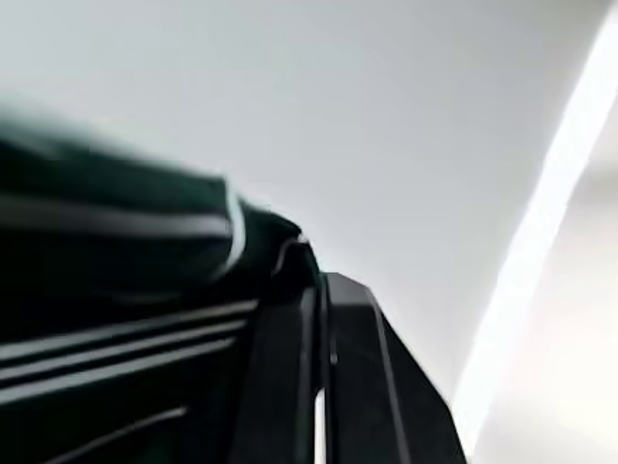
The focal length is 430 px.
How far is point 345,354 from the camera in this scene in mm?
67

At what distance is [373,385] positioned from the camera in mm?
64

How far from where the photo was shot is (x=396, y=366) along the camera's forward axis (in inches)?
2.64

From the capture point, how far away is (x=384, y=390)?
0.207ft

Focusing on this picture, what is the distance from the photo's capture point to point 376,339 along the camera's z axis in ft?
0.231

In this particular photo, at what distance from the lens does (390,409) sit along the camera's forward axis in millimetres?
61
